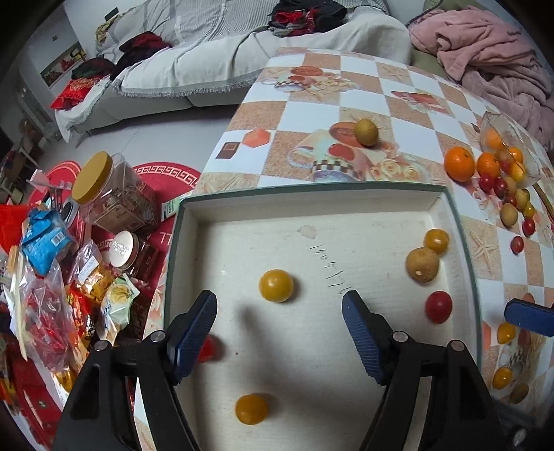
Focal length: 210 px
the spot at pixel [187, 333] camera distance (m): 0.077
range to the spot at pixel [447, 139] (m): 0.194
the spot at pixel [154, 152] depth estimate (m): 1.049
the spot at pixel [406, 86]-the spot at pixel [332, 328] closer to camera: spot at pixel [332, 328]
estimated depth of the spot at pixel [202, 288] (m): 0.149
